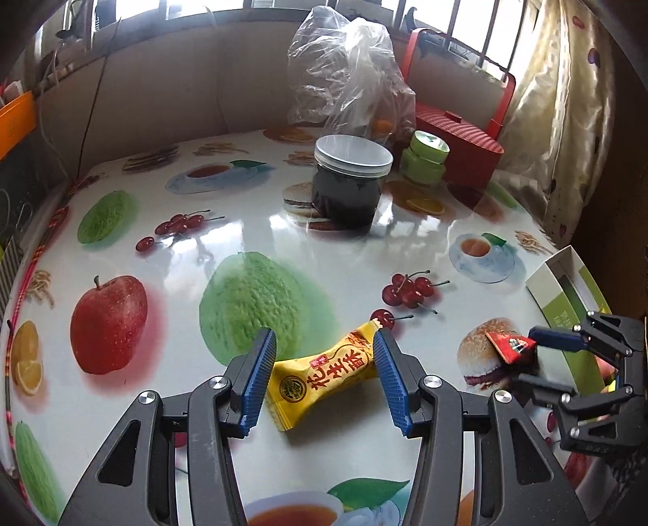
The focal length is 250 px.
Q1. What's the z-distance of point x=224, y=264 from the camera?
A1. 0.178 metres.

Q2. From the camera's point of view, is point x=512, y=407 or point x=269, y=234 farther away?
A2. Point x=269, y=234.

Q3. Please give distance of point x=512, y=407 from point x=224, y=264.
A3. 0.191 metres.

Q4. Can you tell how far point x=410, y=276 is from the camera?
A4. 0.194 metres.

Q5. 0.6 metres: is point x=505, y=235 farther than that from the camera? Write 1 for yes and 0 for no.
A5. 0

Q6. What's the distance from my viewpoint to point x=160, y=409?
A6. 0.058 metres.

